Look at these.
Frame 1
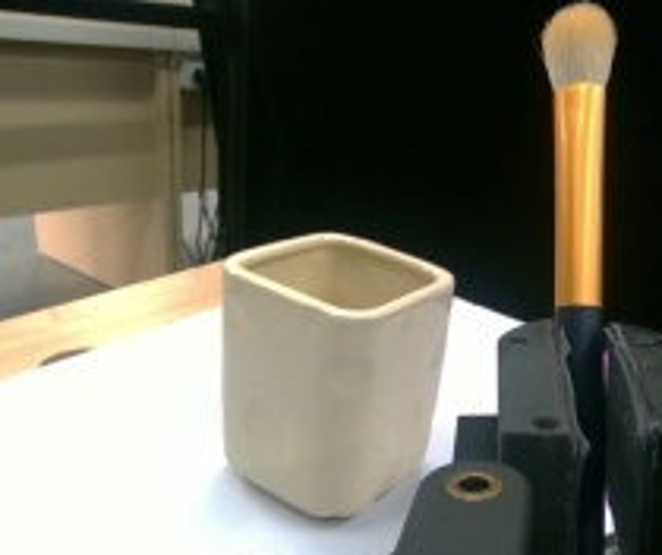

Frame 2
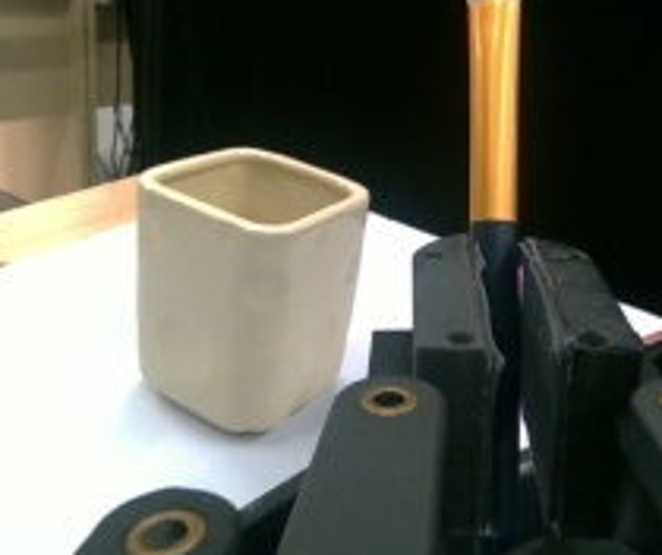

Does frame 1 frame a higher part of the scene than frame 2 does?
yes

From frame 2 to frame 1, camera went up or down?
up

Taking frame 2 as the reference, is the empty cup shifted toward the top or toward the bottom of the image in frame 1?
toward the bottom

